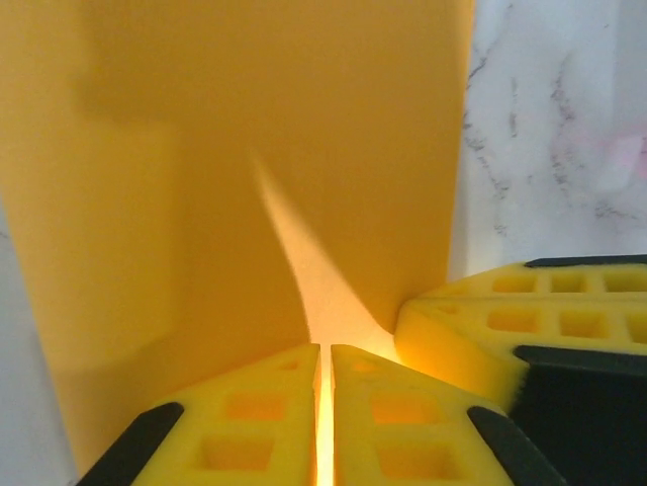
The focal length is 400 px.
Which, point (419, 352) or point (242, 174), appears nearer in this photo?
point (242, 174)

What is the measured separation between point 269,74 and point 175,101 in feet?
0.06

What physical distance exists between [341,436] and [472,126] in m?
0.08

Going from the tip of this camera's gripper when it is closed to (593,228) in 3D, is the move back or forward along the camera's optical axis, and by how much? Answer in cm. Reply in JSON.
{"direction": "forward", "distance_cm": 4.4}

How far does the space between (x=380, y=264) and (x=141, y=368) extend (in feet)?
0.19

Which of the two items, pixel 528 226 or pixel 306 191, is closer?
pixel 306 191

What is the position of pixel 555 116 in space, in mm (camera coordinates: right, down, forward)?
(67, -36, 112)

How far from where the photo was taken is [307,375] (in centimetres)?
7.4

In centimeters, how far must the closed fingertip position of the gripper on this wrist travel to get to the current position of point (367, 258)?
2.7

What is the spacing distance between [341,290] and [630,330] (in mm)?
58

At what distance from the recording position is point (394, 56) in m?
0.08

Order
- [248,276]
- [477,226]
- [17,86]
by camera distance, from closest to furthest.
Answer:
[17,86], [248,276], [477,226]

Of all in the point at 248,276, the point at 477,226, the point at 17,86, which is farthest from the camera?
the point at 477,226

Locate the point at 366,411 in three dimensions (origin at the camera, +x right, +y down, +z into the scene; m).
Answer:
(0.007, 0.027, 0.063)

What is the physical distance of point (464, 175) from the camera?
0.336 feet

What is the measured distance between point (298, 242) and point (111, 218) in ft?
0.12

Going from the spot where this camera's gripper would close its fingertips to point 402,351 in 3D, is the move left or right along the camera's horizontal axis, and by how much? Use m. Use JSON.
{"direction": "right", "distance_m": 0.020}

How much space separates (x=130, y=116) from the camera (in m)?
0.06

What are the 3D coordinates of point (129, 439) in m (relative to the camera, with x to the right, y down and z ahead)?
(-0.027, 0.028, 0.055)

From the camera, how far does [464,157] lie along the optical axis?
0.10 m

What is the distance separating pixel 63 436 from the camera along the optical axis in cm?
7.5

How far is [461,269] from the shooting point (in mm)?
113

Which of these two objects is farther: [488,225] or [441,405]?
[488,225]

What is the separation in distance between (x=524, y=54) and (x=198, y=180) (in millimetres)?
87

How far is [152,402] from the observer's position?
79mm

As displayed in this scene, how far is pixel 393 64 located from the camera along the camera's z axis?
8.3 centimetres

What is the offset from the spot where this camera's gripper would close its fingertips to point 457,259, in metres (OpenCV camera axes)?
(0.037, -0.025, 0.016)
